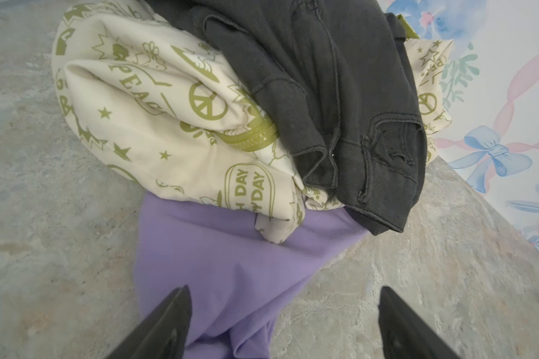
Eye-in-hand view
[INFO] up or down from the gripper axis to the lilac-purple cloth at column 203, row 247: Down.
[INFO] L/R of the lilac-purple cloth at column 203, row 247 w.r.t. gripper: Left.
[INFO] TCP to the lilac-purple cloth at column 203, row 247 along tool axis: 5.9 centimeters.
